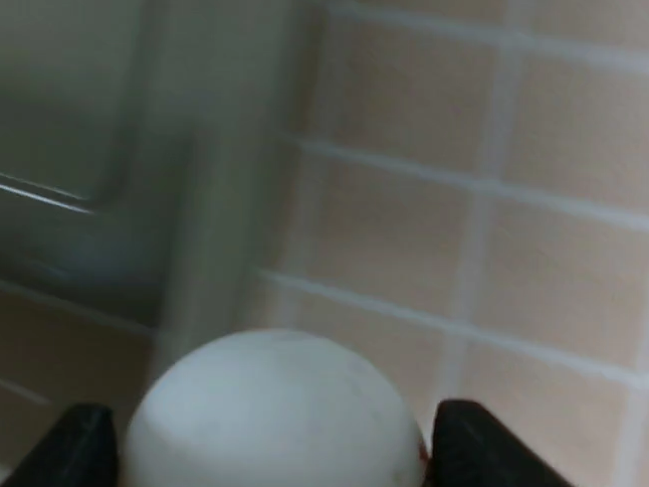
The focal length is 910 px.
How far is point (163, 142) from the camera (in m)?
0.269
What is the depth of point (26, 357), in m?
0.237
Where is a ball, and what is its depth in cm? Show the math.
Pixel: (274, 460)
Endpoints: (123, 454), (427, 454)
Span in the image = 427 - 123 = 304 px
Physical span ≈ 3.6 cm
Depth = focal length * physical span / span in the image = 910 * 3.6 / 304 = 10.8 cm
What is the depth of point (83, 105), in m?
0.275
